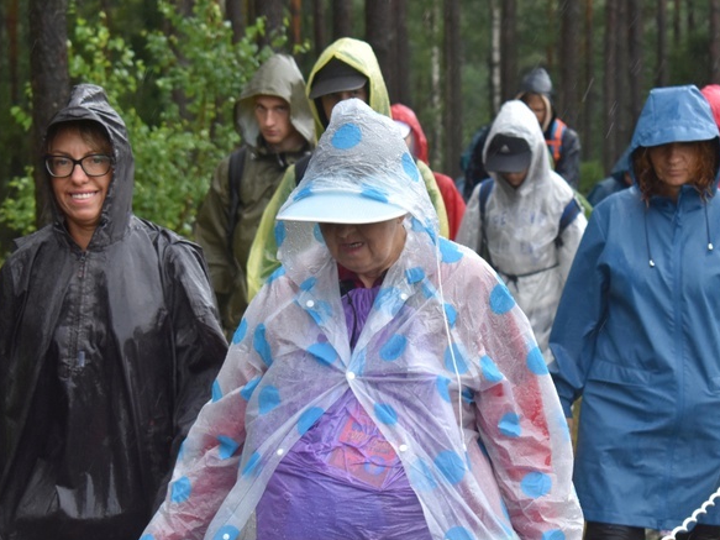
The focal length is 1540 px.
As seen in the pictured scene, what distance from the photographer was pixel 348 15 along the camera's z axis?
1677cm

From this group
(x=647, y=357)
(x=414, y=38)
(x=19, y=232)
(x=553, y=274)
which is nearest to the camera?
(x=647, y=357)

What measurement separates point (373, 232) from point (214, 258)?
4.07m

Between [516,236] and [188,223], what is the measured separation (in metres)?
5.18

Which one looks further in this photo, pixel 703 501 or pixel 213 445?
pixel 703 501

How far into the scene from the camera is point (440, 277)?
3405mm

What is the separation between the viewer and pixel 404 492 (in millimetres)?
3242

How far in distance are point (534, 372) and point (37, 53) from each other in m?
6.89

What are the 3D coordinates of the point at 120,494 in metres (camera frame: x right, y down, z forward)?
(-0.68, 0.64, 4.41)

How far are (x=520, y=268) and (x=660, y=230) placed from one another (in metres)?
2.52

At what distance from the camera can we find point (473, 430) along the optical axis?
3.47 m

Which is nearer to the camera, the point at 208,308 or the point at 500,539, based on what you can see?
the point at 500,539

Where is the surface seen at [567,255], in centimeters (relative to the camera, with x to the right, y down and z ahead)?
(106, -8, 790)

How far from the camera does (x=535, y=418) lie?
3.45 meters

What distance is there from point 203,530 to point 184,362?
0.96 meters

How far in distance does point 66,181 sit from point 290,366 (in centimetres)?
141

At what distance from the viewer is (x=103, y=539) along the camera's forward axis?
4.40 meters

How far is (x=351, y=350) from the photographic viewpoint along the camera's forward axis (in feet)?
11.0

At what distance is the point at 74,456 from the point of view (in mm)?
4389

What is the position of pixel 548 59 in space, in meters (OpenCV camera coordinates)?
(6.61, -7.34, 53.93)

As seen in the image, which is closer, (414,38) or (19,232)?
(19,232)

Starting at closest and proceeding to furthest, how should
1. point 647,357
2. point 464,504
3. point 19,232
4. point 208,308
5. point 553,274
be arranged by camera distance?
point 464,504 → point 208,308 → point 647,357 → point 553,274 → point 19,232

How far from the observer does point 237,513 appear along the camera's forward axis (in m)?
3.37
